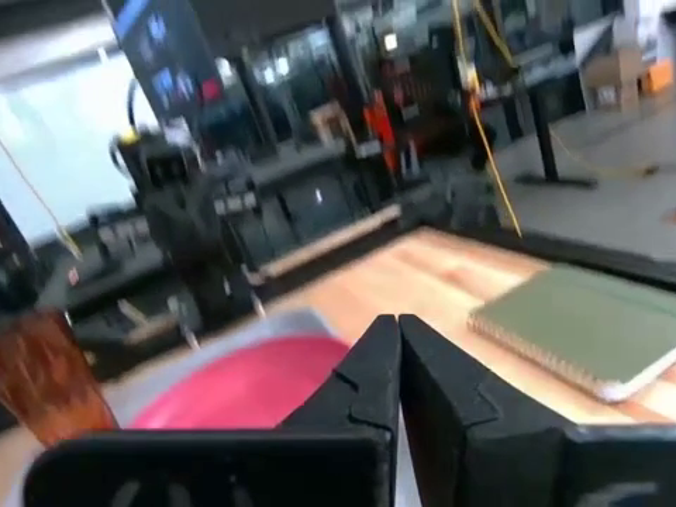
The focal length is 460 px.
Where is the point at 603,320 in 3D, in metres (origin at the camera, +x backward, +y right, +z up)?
(-0.396, 0.238, -0.060)

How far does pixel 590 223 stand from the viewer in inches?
99.02

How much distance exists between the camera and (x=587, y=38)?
4412 mm

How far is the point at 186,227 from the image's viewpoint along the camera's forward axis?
0.502 metres

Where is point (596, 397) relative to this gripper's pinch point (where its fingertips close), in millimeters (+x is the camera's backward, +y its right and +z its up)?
(-229, 182, -91)

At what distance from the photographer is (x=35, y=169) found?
2.645 meters

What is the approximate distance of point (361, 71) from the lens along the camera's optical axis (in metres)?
3.405

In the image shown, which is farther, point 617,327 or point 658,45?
point 658,45

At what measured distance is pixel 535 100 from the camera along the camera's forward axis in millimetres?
3154

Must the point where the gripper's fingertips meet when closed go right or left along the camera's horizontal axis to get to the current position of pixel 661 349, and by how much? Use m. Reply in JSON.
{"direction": "right", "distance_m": 0.237}

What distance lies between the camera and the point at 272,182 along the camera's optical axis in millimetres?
1103

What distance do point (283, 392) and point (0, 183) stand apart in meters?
2.869

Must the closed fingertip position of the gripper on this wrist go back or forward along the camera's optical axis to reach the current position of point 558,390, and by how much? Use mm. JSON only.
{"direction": "forward", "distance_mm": 251}

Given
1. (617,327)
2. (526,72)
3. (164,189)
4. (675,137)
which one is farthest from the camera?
(675,137)

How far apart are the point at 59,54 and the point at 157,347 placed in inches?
104.43

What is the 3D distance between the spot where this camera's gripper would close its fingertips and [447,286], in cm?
49.0

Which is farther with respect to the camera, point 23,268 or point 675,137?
point 675,137

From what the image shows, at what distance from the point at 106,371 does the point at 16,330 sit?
10.30 inches

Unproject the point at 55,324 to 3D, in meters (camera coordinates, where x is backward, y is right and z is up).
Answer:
(-0.480, -0.291, -0.074)

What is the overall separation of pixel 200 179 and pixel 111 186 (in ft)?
8.396

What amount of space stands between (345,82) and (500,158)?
158.9cm

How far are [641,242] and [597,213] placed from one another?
1.700 ft

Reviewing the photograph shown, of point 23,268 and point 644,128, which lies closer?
point 23,268

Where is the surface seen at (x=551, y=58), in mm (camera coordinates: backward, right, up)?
(-2793, 1341, 1224)

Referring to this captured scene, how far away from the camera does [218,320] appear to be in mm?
700

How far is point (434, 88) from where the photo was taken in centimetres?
239.8

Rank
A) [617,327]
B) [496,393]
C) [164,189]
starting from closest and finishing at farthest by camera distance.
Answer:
[496,393] < [617,327] < [164,189]
